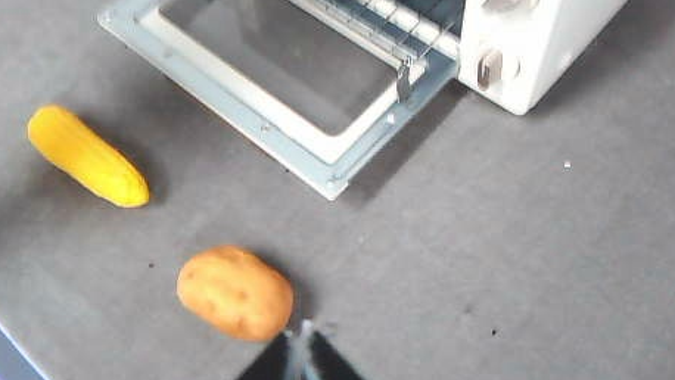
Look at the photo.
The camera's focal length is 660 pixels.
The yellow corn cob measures 4.2 cm across.
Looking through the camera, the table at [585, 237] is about 52.3 cm away.
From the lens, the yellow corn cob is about 56.0 cm away.
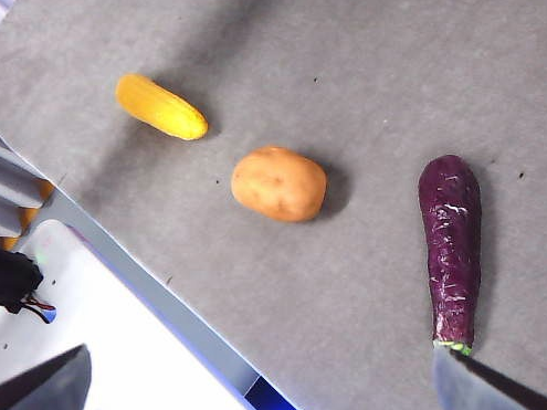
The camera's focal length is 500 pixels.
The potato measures 6.1 cm across.
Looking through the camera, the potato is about 41.9 cm away.
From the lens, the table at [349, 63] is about 48.6 cm away.
